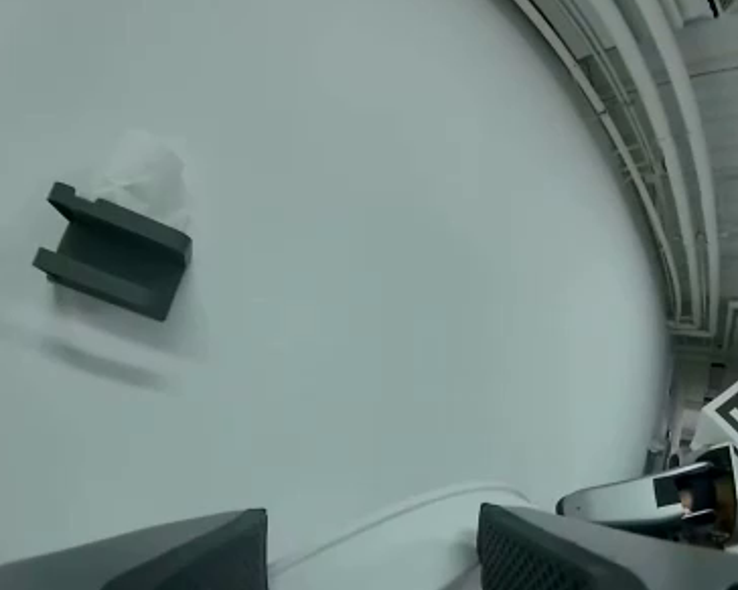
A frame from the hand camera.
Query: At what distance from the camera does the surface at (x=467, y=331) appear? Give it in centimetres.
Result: about 67.1cm
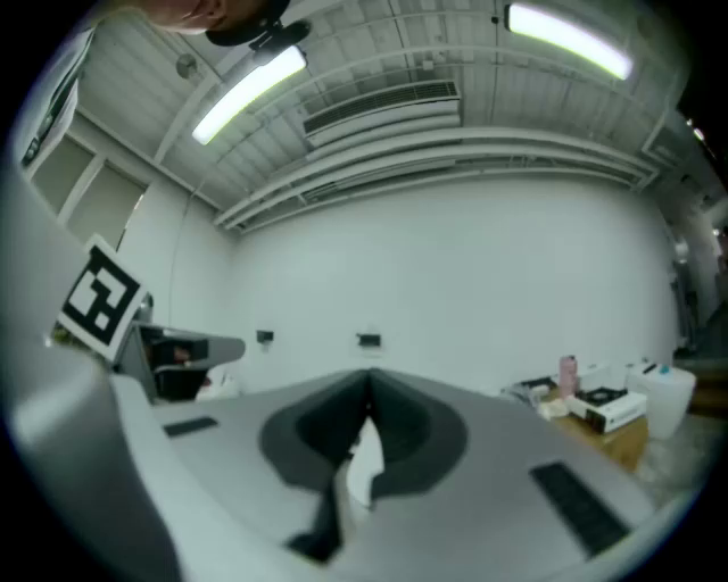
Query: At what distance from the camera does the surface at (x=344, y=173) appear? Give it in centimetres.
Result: about 149.3cm
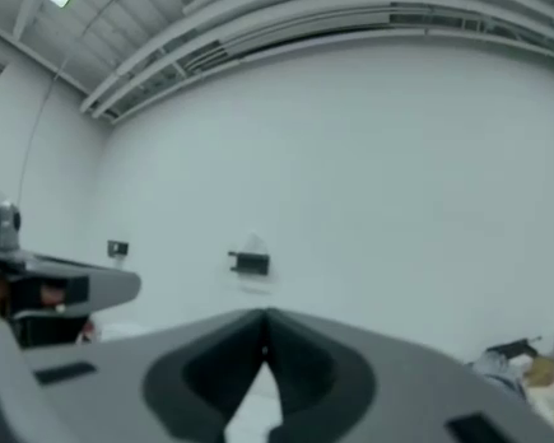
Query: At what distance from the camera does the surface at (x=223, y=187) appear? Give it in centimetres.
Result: about 105.9cm
